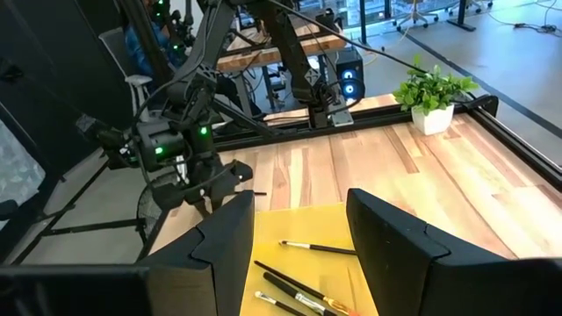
Counting only the direction the gripper points, the thin dark-handled paintbrush at (285, 277) is ahead of the jaw tips by 25 cm.
Relative to where the gripper currently aims, the thin dark-handled paintbrush at (285, 277) lies 0 cm to the left and 27 cm down.
